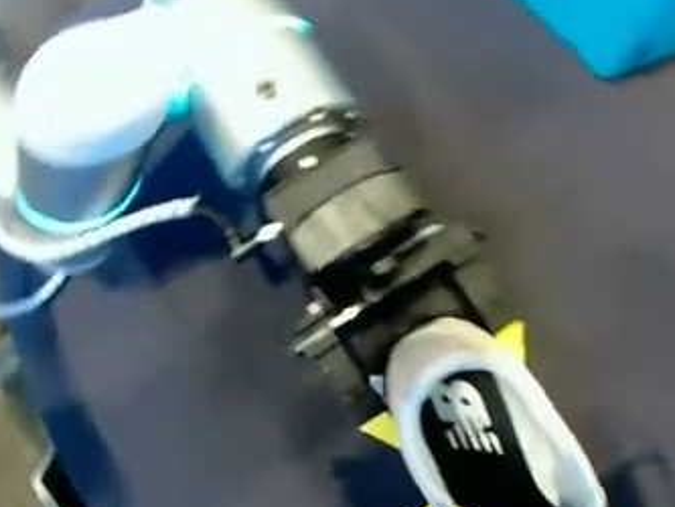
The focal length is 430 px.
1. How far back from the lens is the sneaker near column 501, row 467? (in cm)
23
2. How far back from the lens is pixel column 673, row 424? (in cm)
24
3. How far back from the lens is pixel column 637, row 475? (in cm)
24
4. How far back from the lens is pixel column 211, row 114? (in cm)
24
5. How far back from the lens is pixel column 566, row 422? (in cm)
26
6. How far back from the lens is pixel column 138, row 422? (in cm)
32
